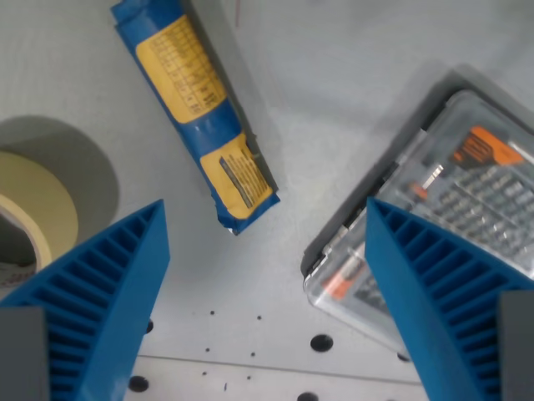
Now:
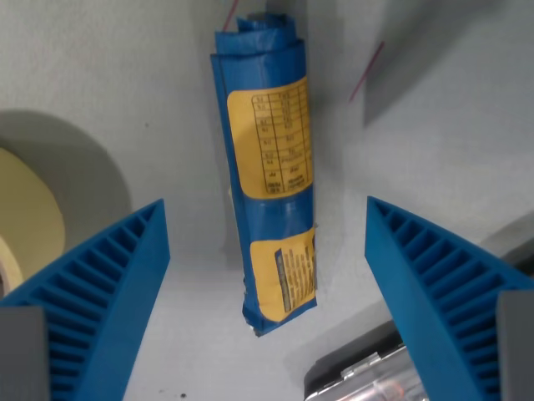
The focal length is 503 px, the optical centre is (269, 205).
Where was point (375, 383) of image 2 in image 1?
[349, 250]
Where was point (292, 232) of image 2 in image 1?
[225, 140]
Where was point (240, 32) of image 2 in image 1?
[124, 0]
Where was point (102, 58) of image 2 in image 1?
[48, 59]
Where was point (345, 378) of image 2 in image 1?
[327, 254]
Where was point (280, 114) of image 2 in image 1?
[174, 49]
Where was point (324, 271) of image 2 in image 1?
[277, 172]
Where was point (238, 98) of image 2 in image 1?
[141, 49]
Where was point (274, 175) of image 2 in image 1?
[190, 98]
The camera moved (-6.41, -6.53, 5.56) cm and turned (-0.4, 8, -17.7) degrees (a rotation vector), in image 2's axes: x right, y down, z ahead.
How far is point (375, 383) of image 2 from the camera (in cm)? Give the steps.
Same point in image 1: (349, 250)
Lens distortion: small
With the camera's turn undone = (349, 250) rotated by (0.4, -8, 17.7) degrees = (263, 257)
Disparity in y = 257 - 383 = -126 px
Pixels from centre = 257 - 205 = 52 px
Depth = (focal length × move down - pixels from centre × move ahead) / disparity = (503 × (-6.53) - 52 × 5.56) / (-126) = (-3284.59 - 289.12) / (-126) = -3573.71 / (-126) = 28.4 cm
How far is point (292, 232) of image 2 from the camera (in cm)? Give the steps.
Same point in image 1: (225, 140)
Lens distortion: small
With the camera's turn undone = (225, 140) rotated by (0.4, -8, 17.7) degrees = (177, 114)
Disparity in y = 114 - 232 = -118 px
Pixels from centre = 114 - 205 = -91 px
Depth = (focal length × move down - pixels from centre × move ahead) / disparity = (503 × (-6.53) - (-91) × 5.56) / (-118) = (-3284.59 - (-505.96)) / (-118) = -2778.63 / (-118) = 23.5 cm
